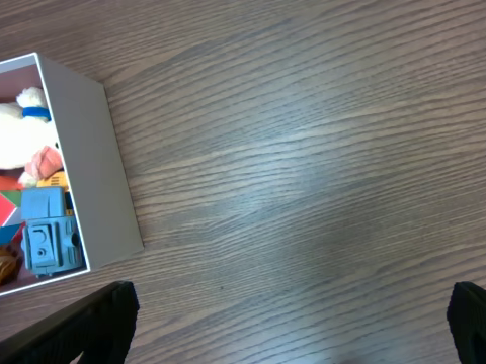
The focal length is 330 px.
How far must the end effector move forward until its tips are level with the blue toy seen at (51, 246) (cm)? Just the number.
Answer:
16.8
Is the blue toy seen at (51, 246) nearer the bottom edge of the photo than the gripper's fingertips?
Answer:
no
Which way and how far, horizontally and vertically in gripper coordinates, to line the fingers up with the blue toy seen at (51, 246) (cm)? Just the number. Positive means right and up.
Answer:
-21.4, -10.4
